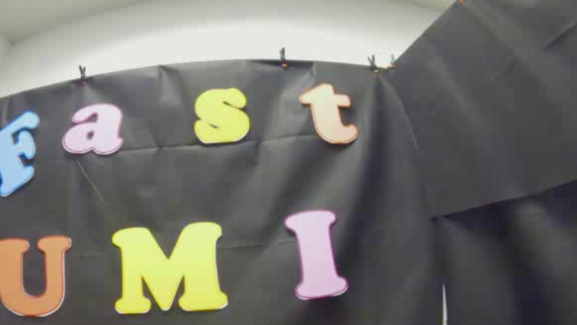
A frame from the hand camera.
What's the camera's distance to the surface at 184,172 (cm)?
102.9
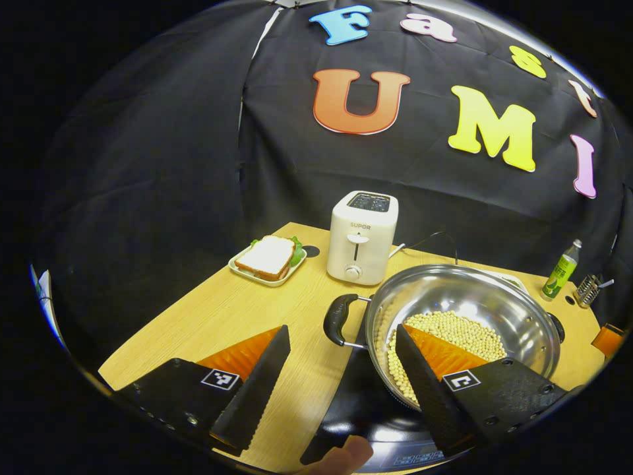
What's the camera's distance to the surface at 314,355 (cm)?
24.8
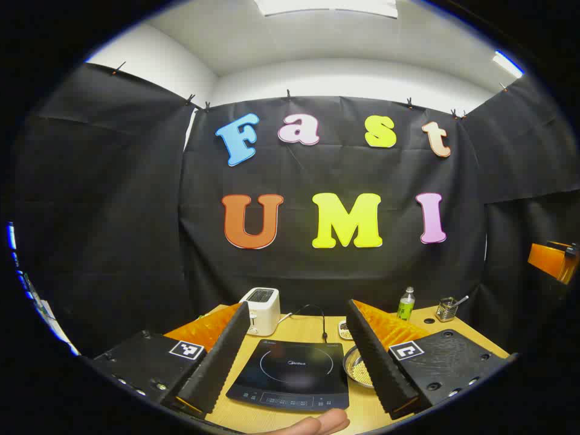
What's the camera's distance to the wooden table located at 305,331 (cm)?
63.2
